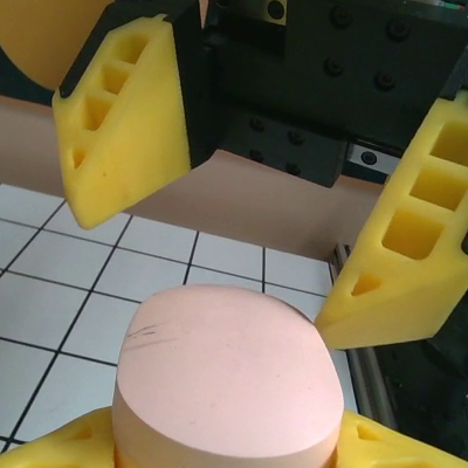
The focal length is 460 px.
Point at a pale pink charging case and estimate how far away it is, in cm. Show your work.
Location: (227, 411)
Edge pixels: (114, 403), (337, 433)
Span in pixels = √((337 - 114)² + (433 - 403)²) = 225 px
Real span ≈ 3.4 cm
Distance = focal length × real span / span in pixels = 460 × 3.4 / 225 = 7.0 cm
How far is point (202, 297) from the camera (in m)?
0.095
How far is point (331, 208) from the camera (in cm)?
72.2
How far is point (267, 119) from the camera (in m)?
0.169
